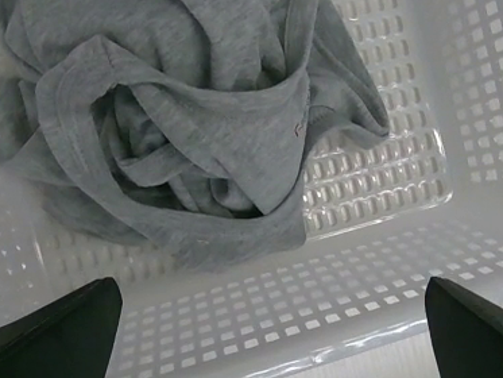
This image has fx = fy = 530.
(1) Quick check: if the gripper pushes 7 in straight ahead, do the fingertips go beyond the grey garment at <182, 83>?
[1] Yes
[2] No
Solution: 1
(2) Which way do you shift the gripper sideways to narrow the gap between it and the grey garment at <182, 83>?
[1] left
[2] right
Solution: 1
